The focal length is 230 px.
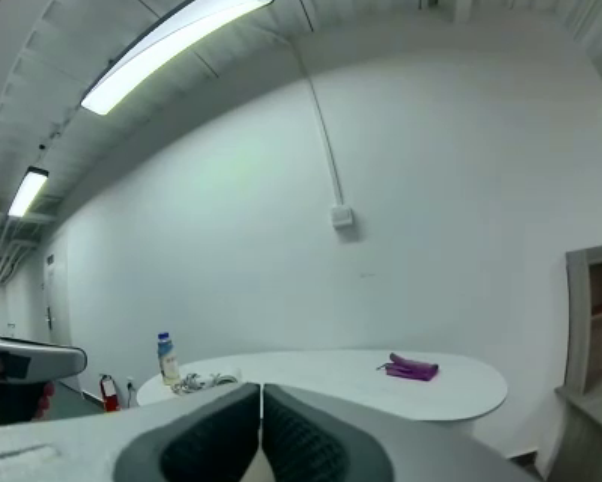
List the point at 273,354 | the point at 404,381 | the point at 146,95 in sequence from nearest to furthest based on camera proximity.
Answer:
the point at 404,381, the point at 273,354, the point at 146,95

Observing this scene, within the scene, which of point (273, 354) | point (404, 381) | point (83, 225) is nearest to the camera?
point (404, 381)

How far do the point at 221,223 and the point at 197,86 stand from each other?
119.4 cm

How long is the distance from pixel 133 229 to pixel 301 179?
136.1cm

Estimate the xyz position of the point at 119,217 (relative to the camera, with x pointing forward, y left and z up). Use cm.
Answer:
(156.4, 152.2, 24.3)

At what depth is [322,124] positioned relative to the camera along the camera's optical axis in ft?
3.778

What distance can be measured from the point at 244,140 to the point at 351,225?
31.07 inches

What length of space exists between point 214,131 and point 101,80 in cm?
76.5

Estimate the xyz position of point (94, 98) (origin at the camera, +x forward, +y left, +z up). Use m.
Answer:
(0.920, 1.177, 0.916)

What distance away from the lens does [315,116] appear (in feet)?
3.830

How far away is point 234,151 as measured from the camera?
1.281m

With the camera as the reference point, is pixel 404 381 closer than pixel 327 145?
Yes

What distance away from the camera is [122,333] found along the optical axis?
1.413m

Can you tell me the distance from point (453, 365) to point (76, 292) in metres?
3.247

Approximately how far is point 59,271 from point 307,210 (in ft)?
10.920

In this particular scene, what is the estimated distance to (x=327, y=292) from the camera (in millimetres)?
1022

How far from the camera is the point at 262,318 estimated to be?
1.089 metres

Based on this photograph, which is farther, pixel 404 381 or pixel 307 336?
pixel 307 336

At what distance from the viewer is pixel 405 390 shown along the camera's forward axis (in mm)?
523

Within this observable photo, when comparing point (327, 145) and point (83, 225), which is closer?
point (327, 145)

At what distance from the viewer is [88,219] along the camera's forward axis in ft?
5.832

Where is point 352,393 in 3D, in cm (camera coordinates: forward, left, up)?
(54.9, -15.8, -41.5)

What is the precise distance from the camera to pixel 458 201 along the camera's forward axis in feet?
3.027
